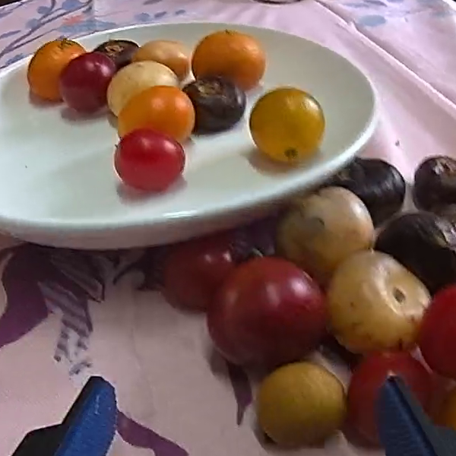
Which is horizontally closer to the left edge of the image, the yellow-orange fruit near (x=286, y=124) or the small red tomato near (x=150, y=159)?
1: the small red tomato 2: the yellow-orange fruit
1: the small red tomato
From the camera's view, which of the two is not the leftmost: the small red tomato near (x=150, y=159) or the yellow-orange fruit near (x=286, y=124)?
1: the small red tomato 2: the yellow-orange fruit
2: the yellow-orange fruit
